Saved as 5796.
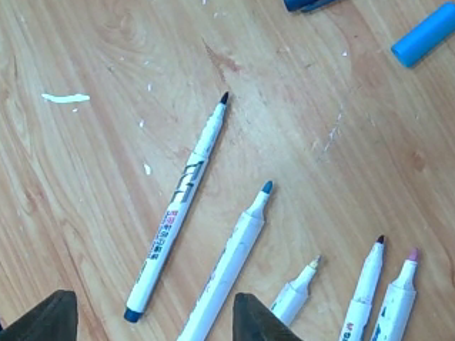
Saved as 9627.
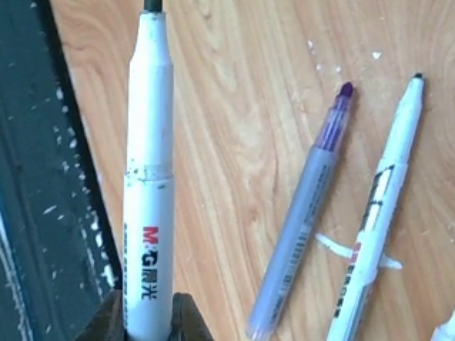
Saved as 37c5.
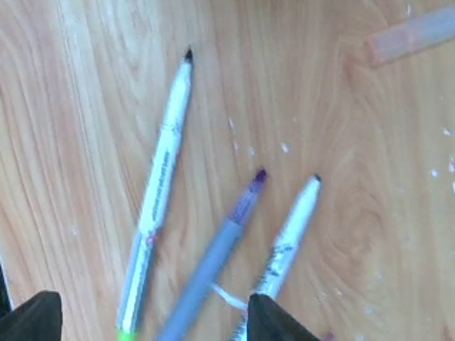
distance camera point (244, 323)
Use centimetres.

around 24.8 centimetres

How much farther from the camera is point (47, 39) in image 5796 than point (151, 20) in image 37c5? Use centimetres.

9.8 centimetres

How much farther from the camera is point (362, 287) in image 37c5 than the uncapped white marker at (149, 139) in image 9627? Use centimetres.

15.6 centimetres

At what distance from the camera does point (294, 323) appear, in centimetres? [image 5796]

around 28.1 centimetres

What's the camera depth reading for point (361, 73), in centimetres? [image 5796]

around 28.5 centimetres

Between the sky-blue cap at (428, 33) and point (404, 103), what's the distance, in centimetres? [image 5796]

around 3.2 centimetres

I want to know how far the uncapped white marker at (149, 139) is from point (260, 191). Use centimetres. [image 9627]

around 13.6 centimetres

